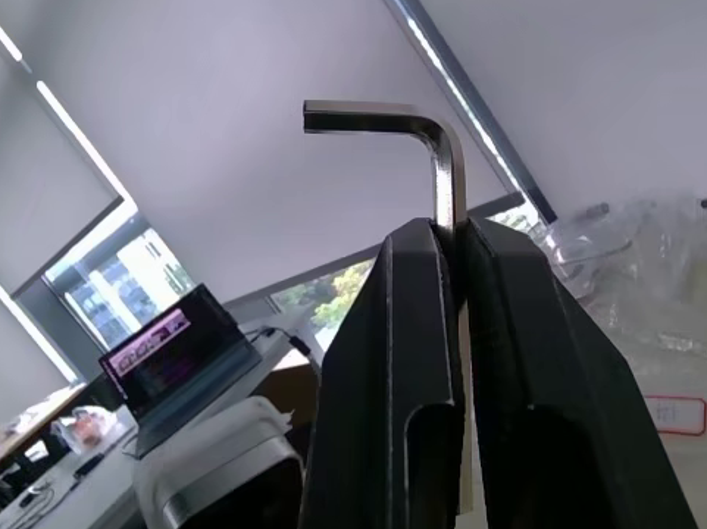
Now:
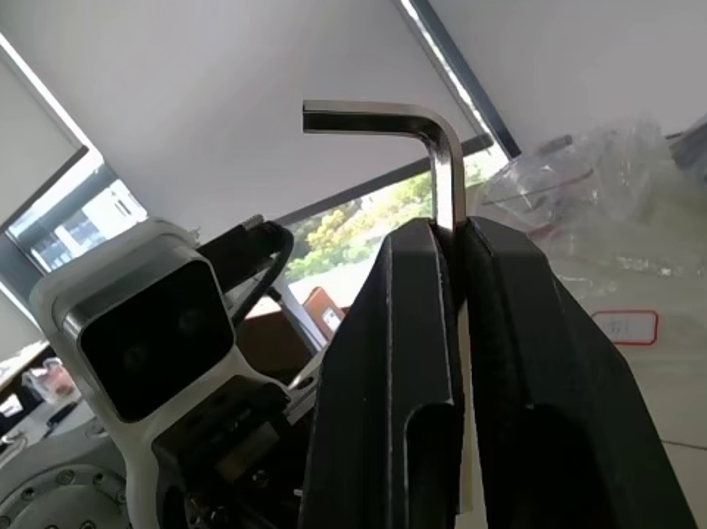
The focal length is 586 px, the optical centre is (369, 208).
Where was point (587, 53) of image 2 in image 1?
[620, 117]
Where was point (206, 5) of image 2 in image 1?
[244, 65]
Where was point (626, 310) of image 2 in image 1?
[672, 396]
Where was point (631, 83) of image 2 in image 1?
[666, 146]
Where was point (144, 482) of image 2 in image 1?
out of view
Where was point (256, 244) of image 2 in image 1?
moved
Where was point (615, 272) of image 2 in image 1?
[657, 352]
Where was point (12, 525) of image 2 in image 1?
out of view
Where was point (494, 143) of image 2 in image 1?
[526, 201]
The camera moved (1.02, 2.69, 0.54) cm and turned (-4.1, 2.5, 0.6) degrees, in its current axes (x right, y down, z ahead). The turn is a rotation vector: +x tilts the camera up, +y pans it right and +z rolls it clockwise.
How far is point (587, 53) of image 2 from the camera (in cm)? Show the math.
In image 1: (620, 117)
Lens distortion: small
Without the rotation = (620, 117) rotated by (4.1, -2.5, -0.6) degrees = (592, 73)
Parallax in y = 73 - 53 = 20 px
Pixels from centre = 73 - 208 = -135 px
Depth = (focal length · move down - pixels from centre · move ahead) / parallax = (586 · 2.69 - (-135) · 0.54) / 20 = (1576.34 - (-72.9)) / 20 = 1649.24 / 20 = 82.5 cm
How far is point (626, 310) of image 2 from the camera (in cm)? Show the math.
In image 1: (672, 396)
Lens distortion: small
Without the rotation = (672, 396) rotated by (4.1, -2.5, -0.6) degrees = (636, 344)
Parallax in y = 344 - 310 = 34 px
Pixels from centre = 344 - 208 = 136 px
Depth = (focal length · move down - pixels from centre · move ahead) / parallax = (586 · 2.69 - 136 · 0.54) / 34 = (1576.34 - 73.44) / 34 = 1502.9 / 34 = 44.2 cm
